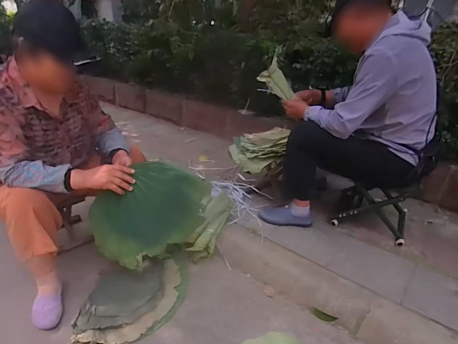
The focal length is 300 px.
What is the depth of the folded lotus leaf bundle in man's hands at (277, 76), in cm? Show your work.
Opposite edges: (276, 47), (291, 99)
Physical size ~ 26.7 cm
Size in pixels = sqrt((291 - 276)**2 + (99 - 47)**2) = 54 px
Depth = focal length * physical size / size in pixels = 300 * 26.7 / 54 = 148.3 cm
